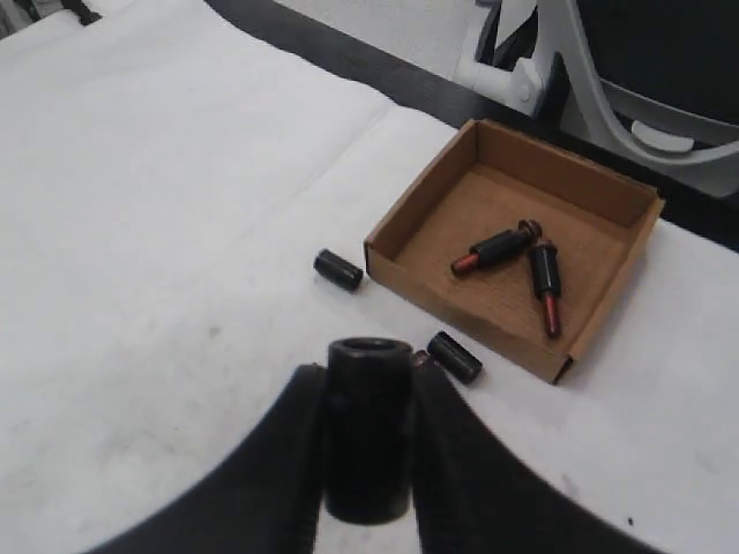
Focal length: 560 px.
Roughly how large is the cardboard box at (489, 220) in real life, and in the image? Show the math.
Physical size: about 15.8 cm
Opposite edges: (418, 178), (618, 296)
Size in pixels = sqrt((618 - 418)^2 + (296 - 178)^2) = 232 px
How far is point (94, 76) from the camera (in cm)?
56.3
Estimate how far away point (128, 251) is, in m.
0.44
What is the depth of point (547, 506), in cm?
7.0
